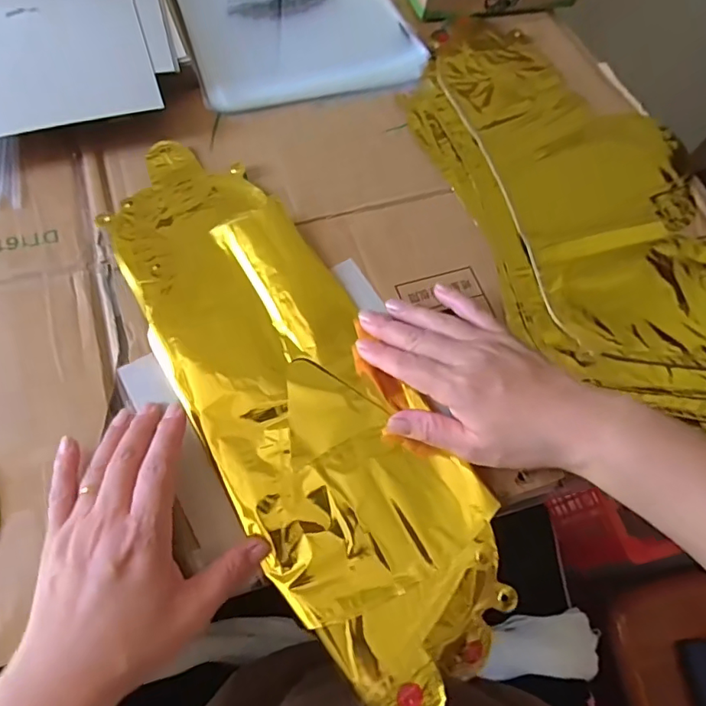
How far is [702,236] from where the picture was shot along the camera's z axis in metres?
0.463

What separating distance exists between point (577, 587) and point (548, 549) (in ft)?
0.469

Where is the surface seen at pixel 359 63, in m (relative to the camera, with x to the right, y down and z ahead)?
(0.005, -0.286, 0.510)

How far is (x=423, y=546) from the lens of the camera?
325 mm

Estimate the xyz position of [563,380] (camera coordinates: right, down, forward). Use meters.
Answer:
(0.125, 0.016, 0.321)

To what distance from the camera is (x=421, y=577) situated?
1.033 ft

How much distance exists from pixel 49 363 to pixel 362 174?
291mm

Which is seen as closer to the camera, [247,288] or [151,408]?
[151,408]

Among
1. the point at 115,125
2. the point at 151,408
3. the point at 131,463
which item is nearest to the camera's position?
the point at 131,463

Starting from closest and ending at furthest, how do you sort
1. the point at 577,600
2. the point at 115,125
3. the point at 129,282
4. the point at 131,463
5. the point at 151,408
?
the point at 131,463 < the point at 151,408 < the point at 129,282 < the point at 115,125 < the point at 577,600

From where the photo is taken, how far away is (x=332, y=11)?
0.532 meters

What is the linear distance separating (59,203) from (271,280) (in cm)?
19.2

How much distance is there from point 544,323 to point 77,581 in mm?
350

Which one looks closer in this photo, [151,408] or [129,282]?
[151,408]

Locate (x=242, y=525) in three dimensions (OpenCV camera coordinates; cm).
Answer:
(-6.9, 10.7, 31.6)

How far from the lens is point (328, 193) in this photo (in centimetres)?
43.5

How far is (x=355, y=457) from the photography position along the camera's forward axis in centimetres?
34.0

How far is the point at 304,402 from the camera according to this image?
1.148 ft

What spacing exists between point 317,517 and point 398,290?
18.0 centimetres

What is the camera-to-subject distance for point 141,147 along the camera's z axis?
0.435 metres

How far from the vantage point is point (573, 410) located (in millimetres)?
309

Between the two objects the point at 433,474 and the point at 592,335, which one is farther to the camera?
the point at 592,335

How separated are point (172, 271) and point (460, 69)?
1.164ft
